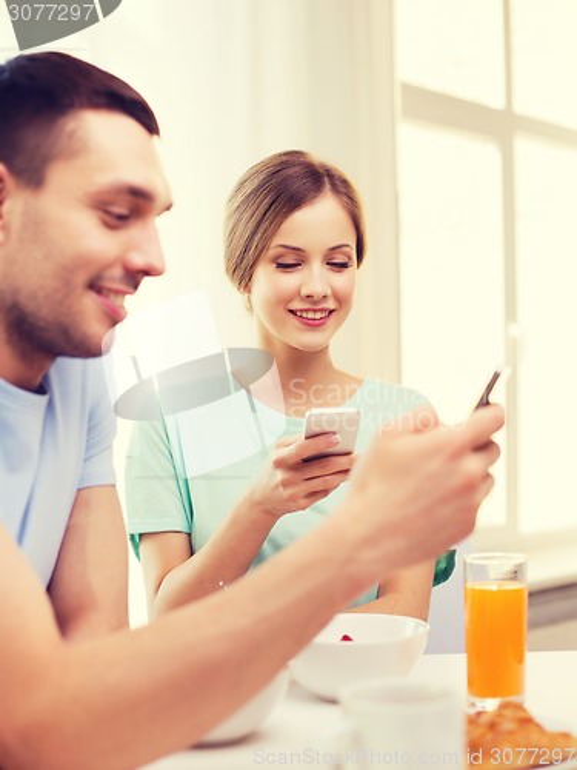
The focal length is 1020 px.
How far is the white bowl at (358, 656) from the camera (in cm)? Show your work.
Edges: (290, 673), (428, 625)
True span ≈ 12.0 cm
Apparent span = sqrt((428 - 290)^2 + (673 - 625)^2) = 146 px
Distance = focal length * true span / apparent span = 1020 * 12.0 / 146 = 83.8 cm
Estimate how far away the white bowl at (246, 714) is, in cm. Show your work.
Edges: (199, 745), (288, 669)
True span ≈ 8.8 cm
Apparent span = sqrt((288 - 199)^2 + (745 - 669)^2) = 117 px
Distance = focal length * true span / apparent span = 1020 * 8.8 / 117 = 76.7 cm
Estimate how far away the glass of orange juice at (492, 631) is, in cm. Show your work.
Edges: (493, 552), (493, 708)
True span ≈ 14.0 cm
Apparent span = 708 - 552 = 156 px
Distance = focal length * true span / apparent span = 1020 * 14.0 / 156 = 91.5 cm
